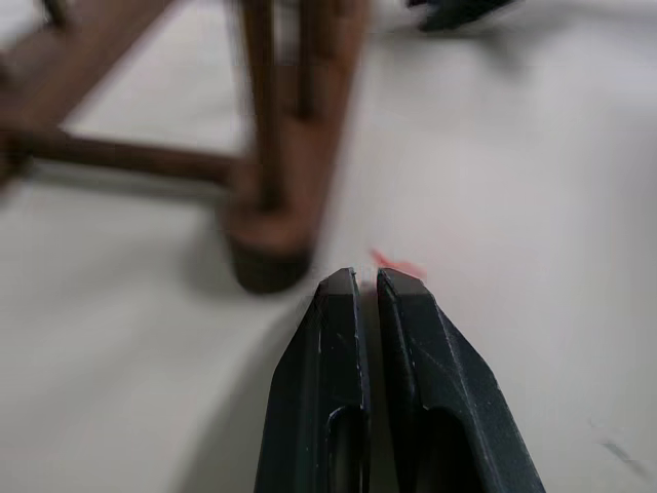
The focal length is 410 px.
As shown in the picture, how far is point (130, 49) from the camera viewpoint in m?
0.17

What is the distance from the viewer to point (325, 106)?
0.385ft

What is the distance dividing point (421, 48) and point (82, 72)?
5.50 inches

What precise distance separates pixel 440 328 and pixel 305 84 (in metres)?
0.07

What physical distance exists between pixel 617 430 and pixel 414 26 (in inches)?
7.25

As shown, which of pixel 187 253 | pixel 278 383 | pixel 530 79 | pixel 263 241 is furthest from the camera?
pixel 530 79

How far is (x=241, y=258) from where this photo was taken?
90mm

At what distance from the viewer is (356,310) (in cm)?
7.6

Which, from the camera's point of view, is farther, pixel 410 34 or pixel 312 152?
pixel 410 34

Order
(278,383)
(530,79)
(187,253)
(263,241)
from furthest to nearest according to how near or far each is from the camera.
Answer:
(530,79) > (187,253) > (263,241) > (278,383)

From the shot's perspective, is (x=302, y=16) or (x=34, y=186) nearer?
(x=302, y=16)

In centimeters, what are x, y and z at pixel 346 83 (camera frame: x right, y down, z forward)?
(0.6, -5.4, 13.2)

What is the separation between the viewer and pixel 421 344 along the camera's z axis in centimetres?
6.8

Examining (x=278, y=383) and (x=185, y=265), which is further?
(x=185, y=265)

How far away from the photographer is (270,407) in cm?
6.2

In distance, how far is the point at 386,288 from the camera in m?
0.08

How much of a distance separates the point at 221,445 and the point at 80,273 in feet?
0.19

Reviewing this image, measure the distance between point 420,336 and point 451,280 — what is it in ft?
0.14

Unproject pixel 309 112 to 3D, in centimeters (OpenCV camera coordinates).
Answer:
(-0.5, -3.8, 11.2)

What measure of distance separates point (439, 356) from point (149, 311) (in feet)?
0.23

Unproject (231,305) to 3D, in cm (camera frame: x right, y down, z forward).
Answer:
(-2.4, 1.4, 10.0)

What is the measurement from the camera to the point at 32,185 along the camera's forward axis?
12.0 cm

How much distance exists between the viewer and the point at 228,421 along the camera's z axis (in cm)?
8.4
